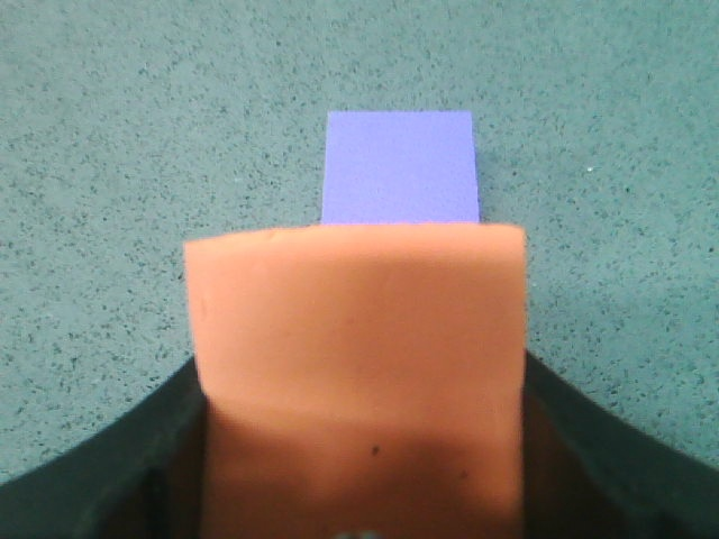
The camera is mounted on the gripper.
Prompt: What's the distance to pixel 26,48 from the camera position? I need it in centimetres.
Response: The distance between the lens and pixel 26,48 is 33.5cm.

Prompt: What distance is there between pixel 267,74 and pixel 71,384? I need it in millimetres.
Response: The straight-line distance between pixel 267,74 and pixel 71,384 is 190mm.

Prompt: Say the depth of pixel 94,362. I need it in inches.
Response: The z-distance from the camera to pixel 94,362 is 9.8in.

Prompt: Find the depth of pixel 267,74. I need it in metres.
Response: The estimated depth of pixel 267,74 from the camera is 0.319m.

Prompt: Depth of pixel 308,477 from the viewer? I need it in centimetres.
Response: The estimated depth of pixel 308,477 from the camera is 9.1cm.

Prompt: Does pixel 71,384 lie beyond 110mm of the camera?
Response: Yes.

